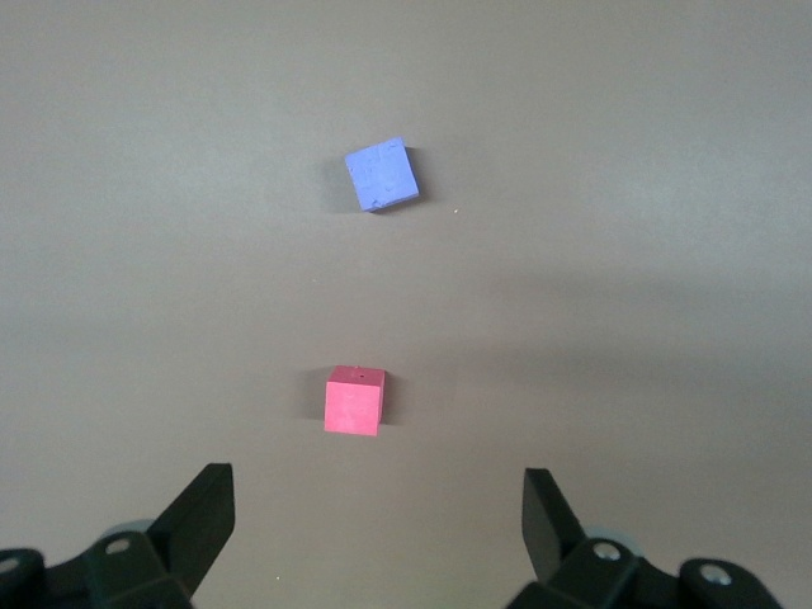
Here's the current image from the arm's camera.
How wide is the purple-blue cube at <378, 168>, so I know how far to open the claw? Maybe 5.9 cm.
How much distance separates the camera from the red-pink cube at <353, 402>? Roughly 54.2 cm from the viewpoint.
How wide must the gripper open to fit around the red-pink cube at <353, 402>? Around 6.0 cm, I'd say.
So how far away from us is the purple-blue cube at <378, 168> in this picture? Depth: 49.7 cm.
